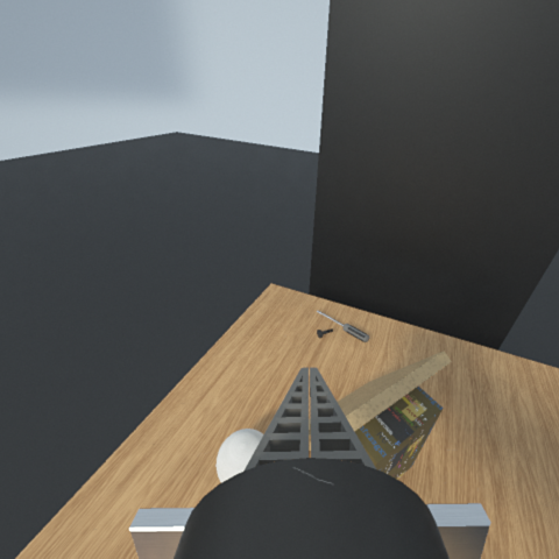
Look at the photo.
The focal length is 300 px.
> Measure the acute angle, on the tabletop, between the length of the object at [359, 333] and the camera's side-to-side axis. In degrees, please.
44°
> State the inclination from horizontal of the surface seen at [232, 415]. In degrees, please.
0°
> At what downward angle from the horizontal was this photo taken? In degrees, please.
34°
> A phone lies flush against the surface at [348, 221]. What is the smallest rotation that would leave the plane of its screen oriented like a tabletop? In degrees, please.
90°
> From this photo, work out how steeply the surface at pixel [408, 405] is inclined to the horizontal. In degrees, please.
0°
